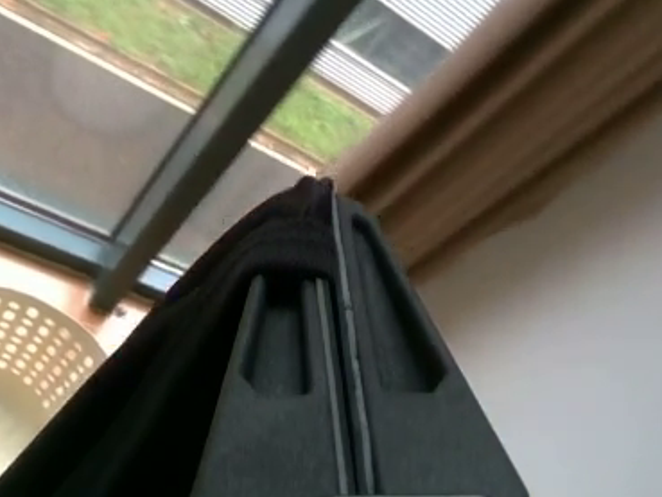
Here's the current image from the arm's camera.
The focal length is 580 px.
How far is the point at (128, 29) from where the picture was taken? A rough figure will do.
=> Approx. 1.01 m.
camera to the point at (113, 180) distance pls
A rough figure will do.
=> Approx. 1.28 m.
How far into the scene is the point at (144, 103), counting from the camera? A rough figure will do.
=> Approx. 1.13 m.
